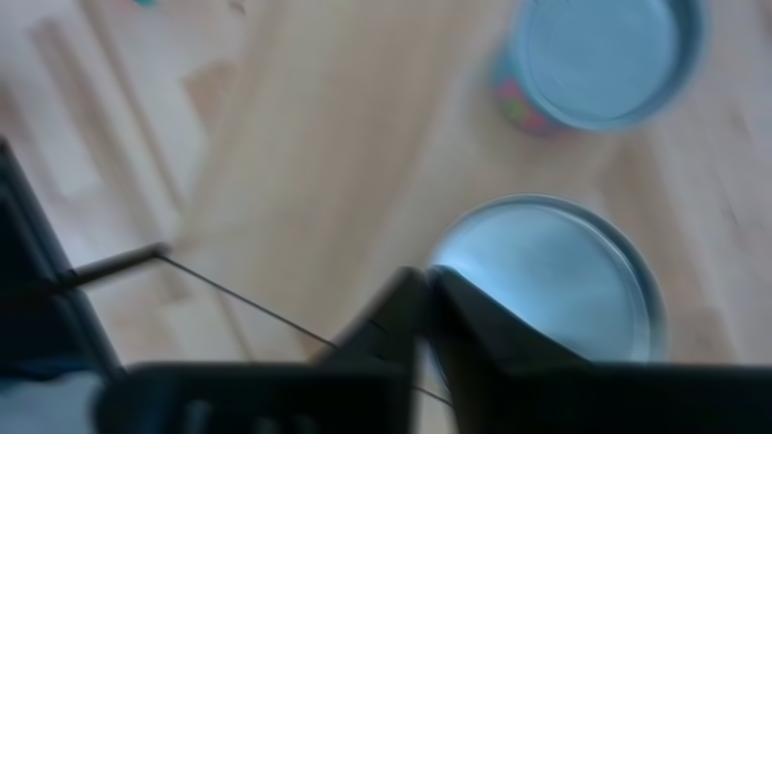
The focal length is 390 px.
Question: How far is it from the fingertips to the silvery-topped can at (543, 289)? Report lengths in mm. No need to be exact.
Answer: 41 millimetres

